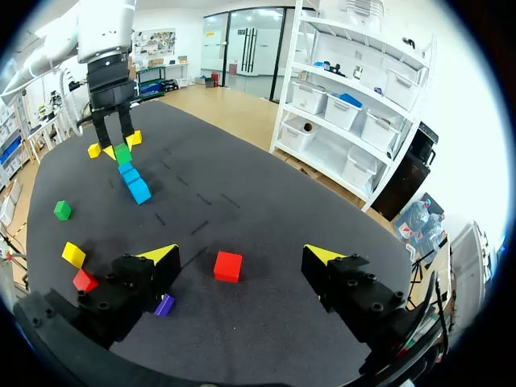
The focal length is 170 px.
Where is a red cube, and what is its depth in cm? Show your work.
Pixel: (228, 265)
Edges: (214, 264), (241, 269)
Span in the image = sqrt((241 - 214)**2 + (269 - 264)**2) = 27 px
True span ~ 3.2 cm
Depth = focal length * true span / span in the image = 170 * 3.2 / 27 = 20.1 cm
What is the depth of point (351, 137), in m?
1.061
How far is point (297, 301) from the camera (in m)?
0.186
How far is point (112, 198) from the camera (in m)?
0.263
